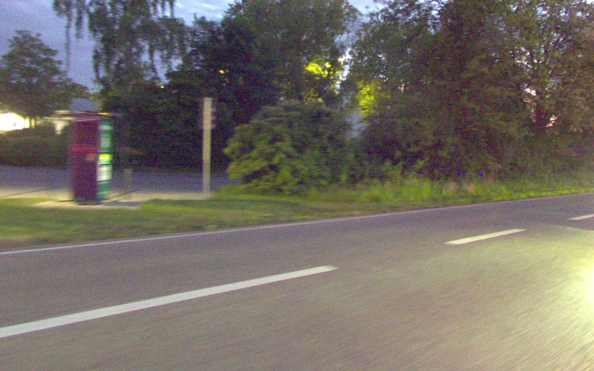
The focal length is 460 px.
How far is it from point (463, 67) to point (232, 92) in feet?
46.3

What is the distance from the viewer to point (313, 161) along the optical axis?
17293 millimetres

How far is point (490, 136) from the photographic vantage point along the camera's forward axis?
2686 cm

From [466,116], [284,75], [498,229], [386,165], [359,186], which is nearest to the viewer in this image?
[498,229]

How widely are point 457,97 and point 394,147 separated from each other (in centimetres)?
600

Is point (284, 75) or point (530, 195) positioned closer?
point (530, 195)

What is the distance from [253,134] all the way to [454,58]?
1273 cm

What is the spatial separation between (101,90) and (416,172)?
64.4 feet

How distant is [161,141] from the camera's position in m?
28.6

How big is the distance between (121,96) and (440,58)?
18932 millimetres

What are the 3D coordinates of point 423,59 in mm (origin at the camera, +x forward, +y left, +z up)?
(25686, -7159, 6835)

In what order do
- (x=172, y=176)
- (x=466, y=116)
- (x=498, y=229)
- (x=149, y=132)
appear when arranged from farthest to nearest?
(x=149, y=132), (x=172, y=176), (x=466, y=116), (x=498, y=229)

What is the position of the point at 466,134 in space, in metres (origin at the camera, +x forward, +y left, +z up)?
(25.06, -9.21, 2.65)

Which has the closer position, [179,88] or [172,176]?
[172,176]

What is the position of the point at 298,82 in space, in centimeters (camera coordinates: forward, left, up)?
(3453, -10, 747)

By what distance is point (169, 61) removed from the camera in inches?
1255

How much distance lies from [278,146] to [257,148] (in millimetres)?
940

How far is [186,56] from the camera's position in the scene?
29.9 meters

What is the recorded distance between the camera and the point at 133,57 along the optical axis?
3054 cm

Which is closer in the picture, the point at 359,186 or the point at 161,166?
the point at 359,186

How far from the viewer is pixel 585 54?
29.4 m

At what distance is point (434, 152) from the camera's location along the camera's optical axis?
20633mm

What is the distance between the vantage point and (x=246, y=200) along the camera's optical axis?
46.2 ft
